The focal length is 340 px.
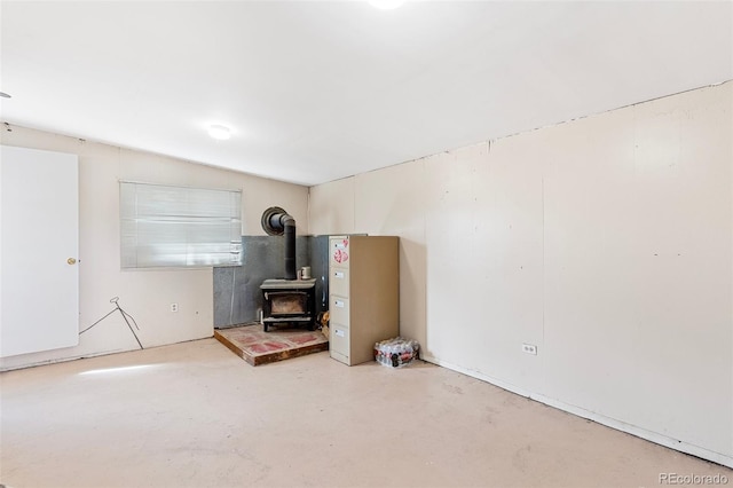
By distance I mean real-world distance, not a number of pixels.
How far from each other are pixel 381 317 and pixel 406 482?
2.09 metres

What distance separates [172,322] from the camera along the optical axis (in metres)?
4.50

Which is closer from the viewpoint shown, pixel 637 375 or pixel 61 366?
pixel 637 375

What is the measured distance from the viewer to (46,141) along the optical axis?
3.77 meters

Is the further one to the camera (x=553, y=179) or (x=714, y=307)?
(x=553, y=179)

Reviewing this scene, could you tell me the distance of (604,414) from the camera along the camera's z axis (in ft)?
7.84

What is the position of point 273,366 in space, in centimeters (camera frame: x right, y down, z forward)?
(-99, 129, 363)

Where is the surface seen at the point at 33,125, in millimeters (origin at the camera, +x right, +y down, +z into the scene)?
(-3479, -1239, 3578)

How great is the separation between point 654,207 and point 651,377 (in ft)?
3.55

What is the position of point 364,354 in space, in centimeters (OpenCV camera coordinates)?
(-2, 120, 373)

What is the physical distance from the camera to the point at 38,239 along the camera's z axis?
358 centimetres

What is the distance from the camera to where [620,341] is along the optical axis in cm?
232

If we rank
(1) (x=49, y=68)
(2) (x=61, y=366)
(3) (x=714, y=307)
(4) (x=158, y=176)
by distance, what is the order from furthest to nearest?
(4) (x=158, y=176)
(2) (x=61, y=366)
(1) (x=49, y=68)
(3) (x=714, y=307)

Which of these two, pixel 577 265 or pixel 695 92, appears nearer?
pixel 695 92

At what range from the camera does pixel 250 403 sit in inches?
109

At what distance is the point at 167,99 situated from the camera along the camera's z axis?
2.66 metres

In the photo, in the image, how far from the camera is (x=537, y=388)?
276 centimetres

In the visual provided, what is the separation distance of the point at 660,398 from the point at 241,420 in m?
2.80

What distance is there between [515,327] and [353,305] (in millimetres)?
1606

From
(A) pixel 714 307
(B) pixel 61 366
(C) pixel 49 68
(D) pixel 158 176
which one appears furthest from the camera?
(D) pixel 158 176

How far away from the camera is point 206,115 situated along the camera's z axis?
9.59 feet

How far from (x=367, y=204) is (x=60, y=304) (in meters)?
3.61

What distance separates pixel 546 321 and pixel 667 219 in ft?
3.45
